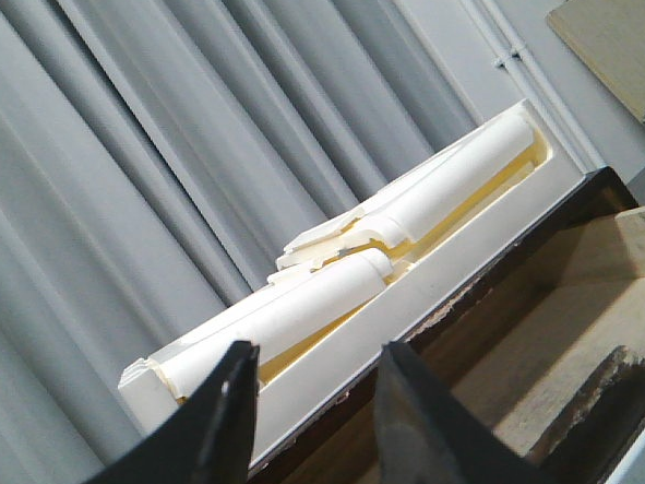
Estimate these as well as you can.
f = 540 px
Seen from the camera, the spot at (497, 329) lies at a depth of 43.4 centimetres.
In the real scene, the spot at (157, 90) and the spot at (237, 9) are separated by 21.3 centimetres, point to point.
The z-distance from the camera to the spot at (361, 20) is 99.2 centimetres.
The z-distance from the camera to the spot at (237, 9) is 91.6 centimetres.
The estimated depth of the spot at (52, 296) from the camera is 71.4 centimetres.
